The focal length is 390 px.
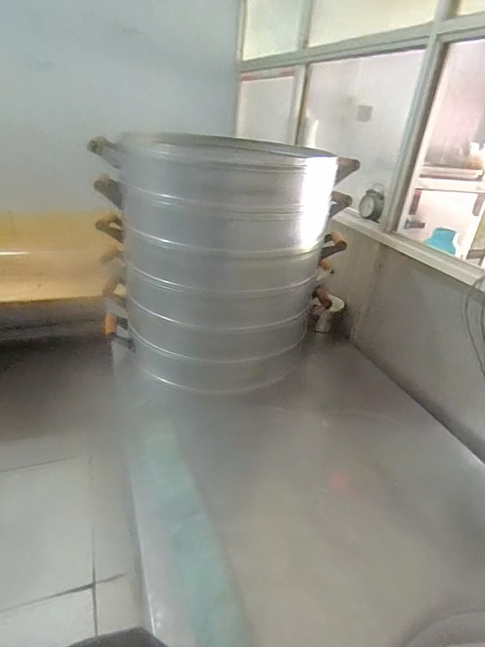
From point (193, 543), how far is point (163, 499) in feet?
0.362

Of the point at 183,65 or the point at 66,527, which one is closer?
the point at 66,527

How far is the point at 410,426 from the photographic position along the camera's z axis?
3.693 ft

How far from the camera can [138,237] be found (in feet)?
3.301

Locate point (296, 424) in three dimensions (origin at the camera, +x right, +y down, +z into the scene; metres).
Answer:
(0.159, 0.299, 1.152)

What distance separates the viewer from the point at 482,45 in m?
2.171

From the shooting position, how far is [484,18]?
2.885 ft

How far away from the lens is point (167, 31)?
2.123 meters

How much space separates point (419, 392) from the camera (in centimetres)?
114.3

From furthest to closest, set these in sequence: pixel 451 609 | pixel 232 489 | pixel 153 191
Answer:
1. pixel 153 191
2. pixel 232 489
3. pixel 451 609

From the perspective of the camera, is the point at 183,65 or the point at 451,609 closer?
the point at 451,609

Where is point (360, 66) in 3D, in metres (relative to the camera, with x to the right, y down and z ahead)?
(0.633, -1.383, 2.099)

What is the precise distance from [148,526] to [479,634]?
531 millimetres

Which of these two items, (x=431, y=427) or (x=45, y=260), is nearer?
(x=431, y=427)

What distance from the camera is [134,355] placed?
1.157 meters

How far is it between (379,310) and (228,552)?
87.2cm

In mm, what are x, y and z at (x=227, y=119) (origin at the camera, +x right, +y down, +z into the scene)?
(-98, -1363, 2615)

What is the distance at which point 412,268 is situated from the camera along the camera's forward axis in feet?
3.642

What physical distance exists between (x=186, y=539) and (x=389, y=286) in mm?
906

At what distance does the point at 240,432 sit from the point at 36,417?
136.2 cm

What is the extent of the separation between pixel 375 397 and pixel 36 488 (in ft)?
4.665

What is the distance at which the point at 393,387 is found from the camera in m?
1.232

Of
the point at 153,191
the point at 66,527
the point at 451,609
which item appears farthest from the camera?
the point at 66,527
